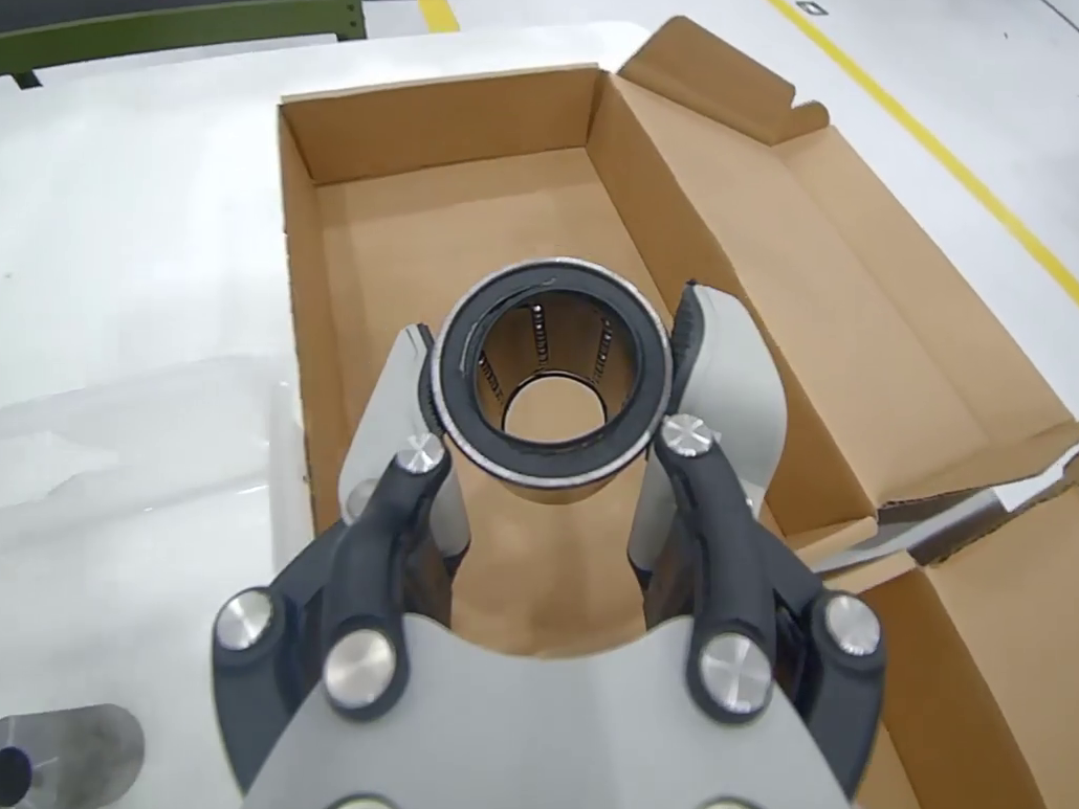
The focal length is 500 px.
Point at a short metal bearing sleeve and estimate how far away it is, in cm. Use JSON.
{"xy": [557, 465], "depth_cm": 9.9}
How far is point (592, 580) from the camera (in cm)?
24.1
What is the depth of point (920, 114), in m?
1.65
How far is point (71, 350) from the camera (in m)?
0.28
